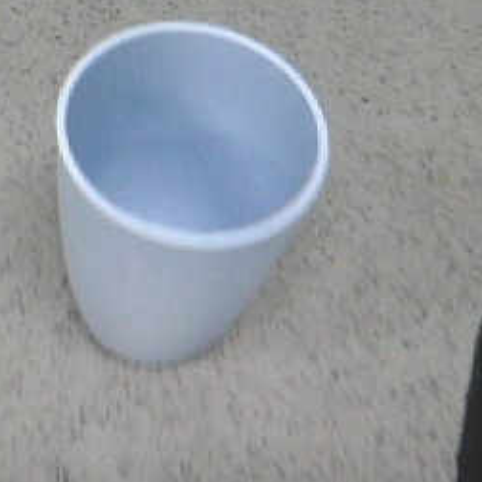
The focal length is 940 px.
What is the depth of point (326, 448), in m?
0.324
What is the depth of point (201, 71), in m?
0.297
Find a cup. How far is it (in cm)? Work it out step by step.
Location: (190, 131)
Endpoints: (189, 23), (197, 352)
Apparent span = √((197 − 189)² + (352 − 23)²) = 329 px
Actual span ≈ 11.1 cm
Depth = focal length × actual span ÷ apparent span = 940 × 11.1 ÷ 329 = 31.7 cm
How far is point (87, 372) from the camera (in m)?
0.329
